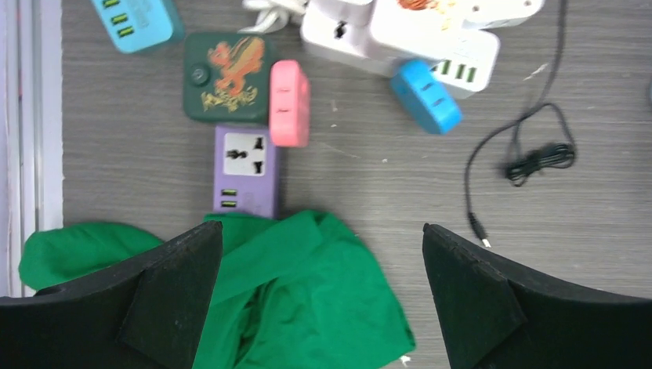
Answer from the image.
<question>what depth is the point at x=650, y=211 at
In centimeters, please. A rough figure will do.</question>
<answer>Maybe 31 centimeters.</answer>
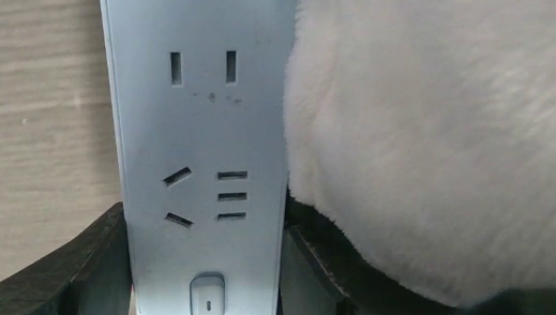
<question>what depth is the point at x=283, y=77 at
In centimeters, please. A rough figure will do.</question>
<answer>Maybe 11 centimeters.</answer>
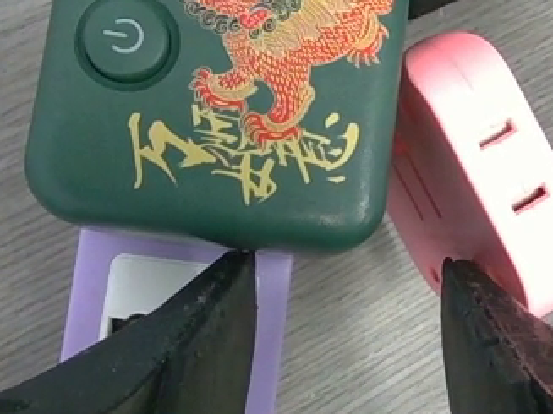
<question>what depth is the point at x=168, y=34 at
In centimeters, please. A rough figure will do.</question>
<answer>Maybe 11 centimeters.</answer>
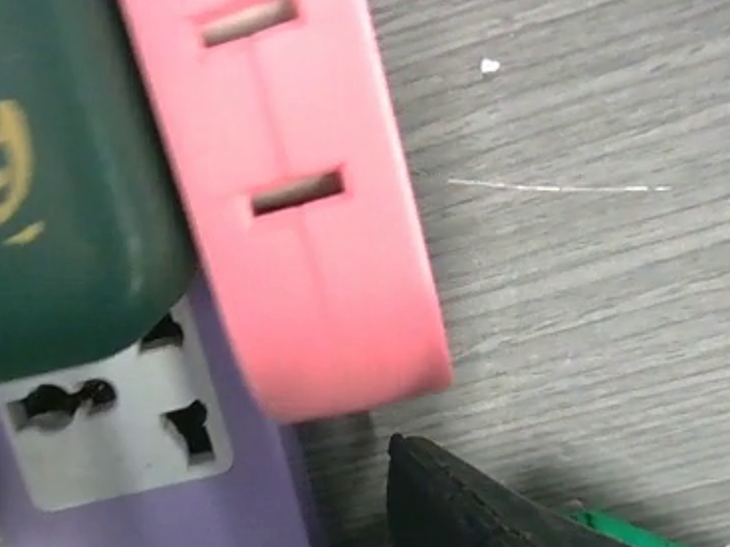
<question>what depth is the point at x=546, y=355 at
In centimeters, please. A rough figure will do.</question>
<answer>Maybe 16 centimeters.</answer>
